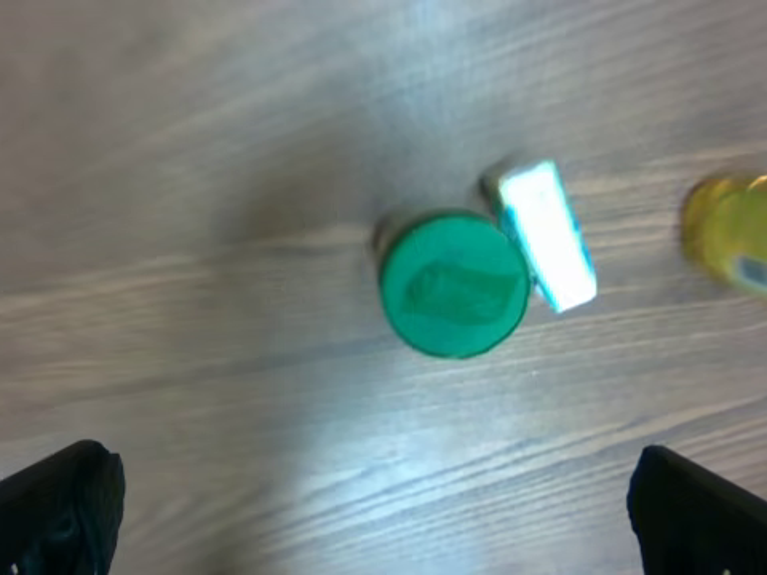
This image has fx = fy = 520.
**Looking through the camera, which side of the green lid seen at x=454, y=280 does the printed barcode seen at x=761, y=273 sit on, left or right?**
Right.

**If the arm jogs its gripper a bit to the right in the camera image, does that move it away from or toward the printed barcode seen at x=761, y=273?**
Toward.

